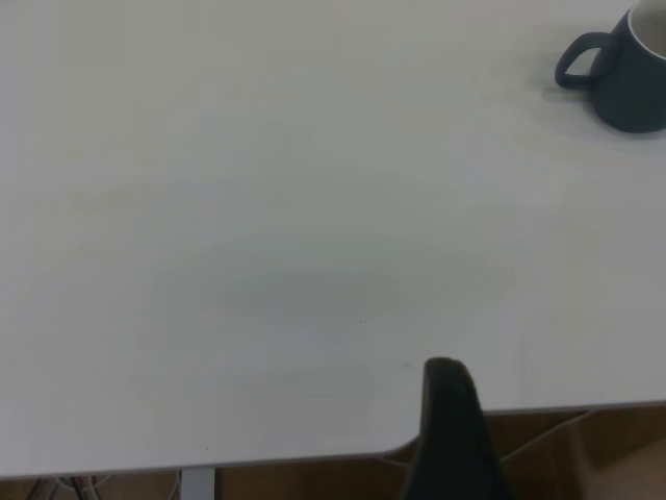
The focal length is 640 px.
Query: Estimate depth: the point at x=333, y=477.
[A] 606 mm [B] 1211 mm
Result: [B] 1211 mm
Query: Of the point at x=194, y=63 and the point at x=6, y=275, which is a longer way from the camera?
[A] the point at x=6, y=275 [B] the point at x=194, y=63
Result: [B] the point at x=194, y=63
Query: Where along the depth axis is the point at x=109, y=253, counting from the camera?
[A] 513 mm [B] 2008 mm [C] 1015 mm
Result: [A] 513 mm
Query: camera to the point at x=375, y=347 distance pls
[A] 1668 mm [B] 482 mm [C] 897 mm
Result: [B] 482 mm
